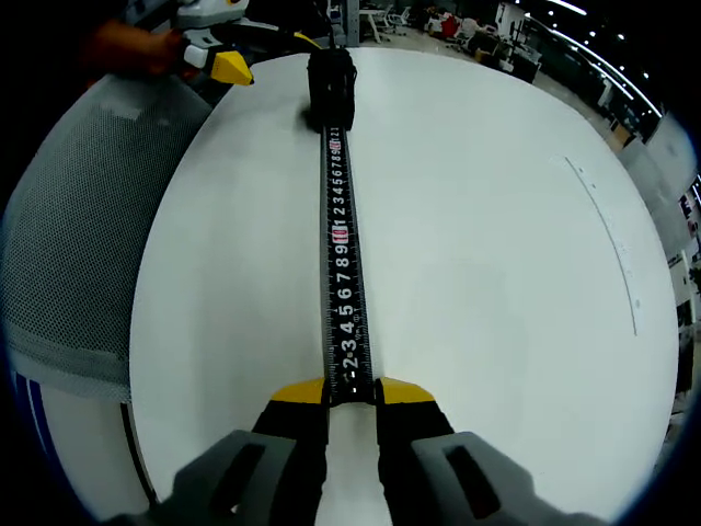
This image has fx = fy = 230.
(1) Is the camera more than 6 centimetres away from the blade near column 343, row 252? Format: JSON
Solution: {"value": true}
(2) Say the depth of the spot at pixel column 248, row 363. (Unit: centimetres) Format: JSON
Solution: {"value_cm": 13.1}
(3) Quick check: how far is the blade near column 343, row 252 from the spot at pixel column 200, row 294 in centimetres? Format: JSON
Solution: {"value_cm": 11.4}
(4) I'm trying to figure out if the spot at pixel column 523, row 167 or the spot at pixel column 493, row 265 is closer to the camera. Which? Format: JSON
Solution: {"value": "spot at pixel column 493, row 265"}
